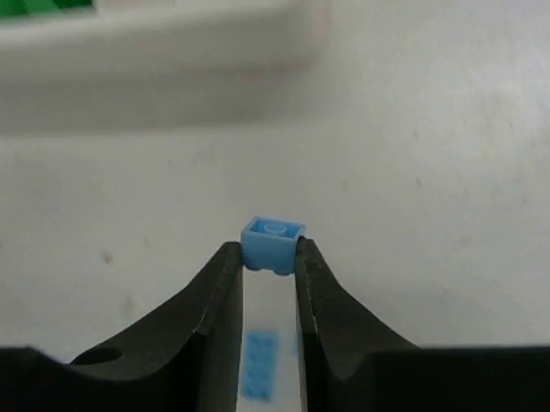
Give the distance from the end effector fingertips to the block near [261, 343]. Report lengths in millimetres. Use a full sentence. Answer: The block near [261, 343] sits 118 mm from the gripper's fingertips.
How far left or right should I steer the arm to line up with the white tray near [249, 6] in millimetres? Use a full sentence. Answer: I need to move sideways to line up with the white tray, and the move is 7 mm to the left.
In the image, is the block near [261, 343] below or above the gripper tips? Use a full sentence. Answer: In the image, the block near [261, 343] is below the gripper tips.
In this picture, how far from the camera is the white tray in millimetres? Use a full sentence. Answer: The depth at the white tray is 163 mm.
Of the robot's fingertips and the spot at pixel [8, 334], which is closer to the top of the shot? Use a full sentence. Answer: The robot's fingertips are nearer the top of the shot than the spot at pixel [8, 334].
